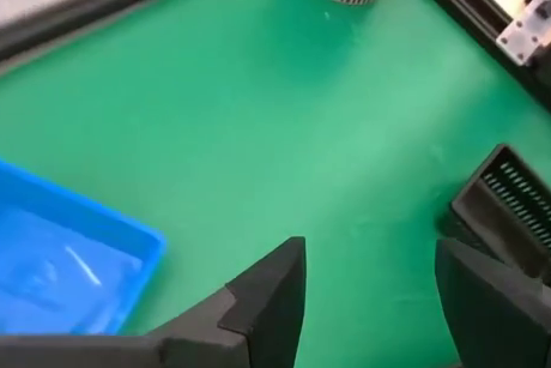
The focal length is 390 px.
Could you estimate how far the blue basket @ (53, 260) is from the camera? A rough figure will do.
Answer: about 28 cm
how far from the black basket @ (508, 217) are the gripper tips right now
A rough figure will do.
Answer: about 37 cm
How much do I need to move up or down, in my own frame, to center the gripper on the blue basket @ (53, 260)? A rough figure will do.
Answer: down: 9 cm
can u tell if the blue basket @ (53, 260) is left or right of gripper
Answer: left
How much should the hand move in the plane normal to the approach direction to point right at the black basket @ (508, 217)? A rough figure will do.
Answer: right: 18 cm, down: 12 cm
